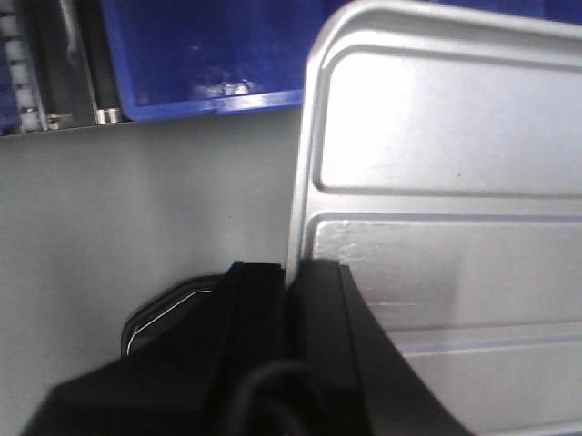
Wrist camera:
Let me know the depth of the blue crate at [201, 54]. approx. 808 millimeters
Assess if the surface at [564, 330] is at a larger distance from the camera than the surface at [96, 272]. no
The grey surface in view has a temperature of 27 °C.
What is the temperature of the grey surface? The grey surface is at 27 °C.
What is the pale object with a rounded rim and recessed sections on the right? It looks like a pale tray or lid divided into flat, recessed panels.
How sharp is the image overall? It is rather soft and blurry, especially around the dark shapes at the bottom.
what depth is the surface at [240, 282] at approx. 107 millimeters
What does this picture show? A dark gripper reaches in from the bottom edge over a grey surface, beside a pale panel-like object with raised edges and some blue plastic items.
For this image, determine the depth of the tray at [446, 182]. approx. 133 millimeters
